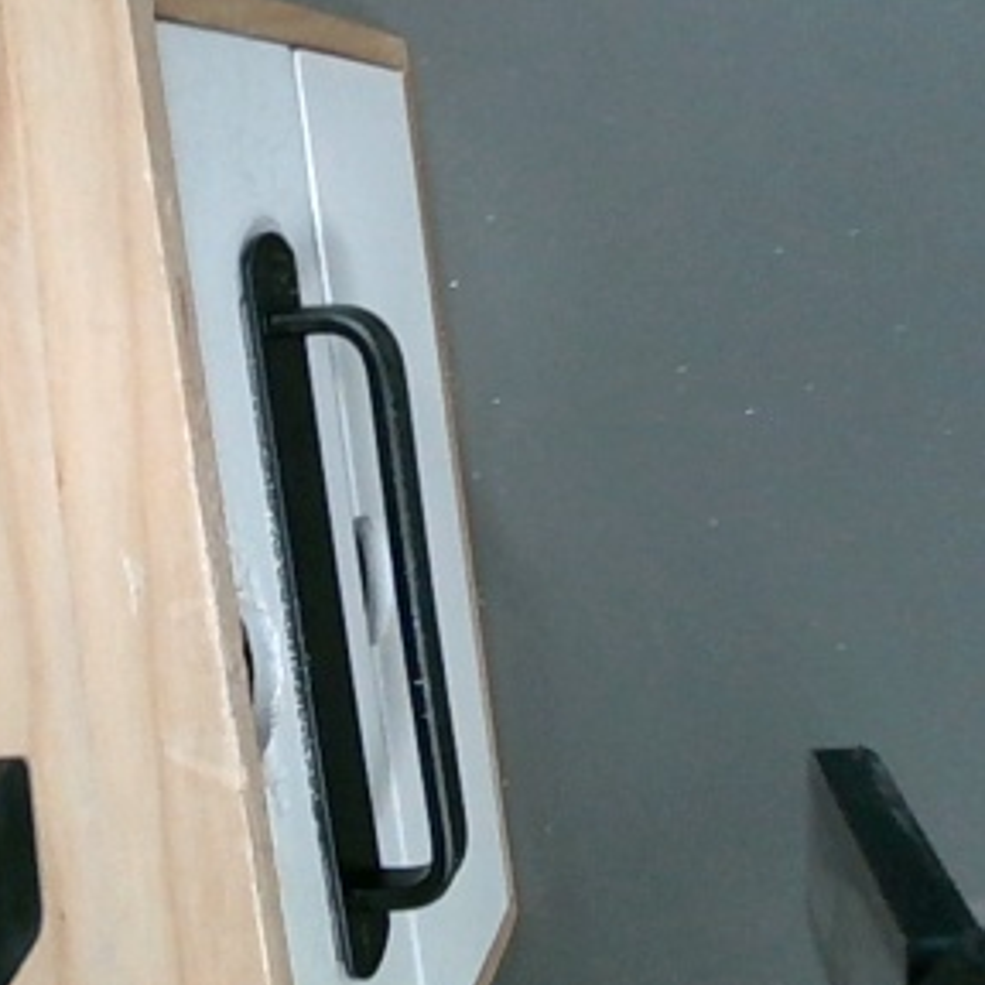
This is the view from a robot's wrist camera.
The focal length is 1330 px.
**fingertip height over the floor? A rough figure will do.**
33cm

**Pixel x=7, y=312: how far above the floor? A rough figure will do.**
21cm

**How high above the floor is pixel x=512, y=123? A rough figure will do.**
0cm

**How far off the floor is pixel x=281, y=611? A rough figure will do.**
18cm

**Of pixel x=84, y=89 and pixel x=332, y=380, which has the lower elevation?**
pixel x=332, y=380

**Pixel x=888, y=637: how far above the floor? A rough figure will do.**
0cm

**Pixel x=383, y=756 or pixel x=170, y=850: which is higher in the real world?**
pixel x=170, y=850

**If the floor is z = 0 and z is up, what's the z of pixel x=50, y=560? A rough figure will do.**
21cm

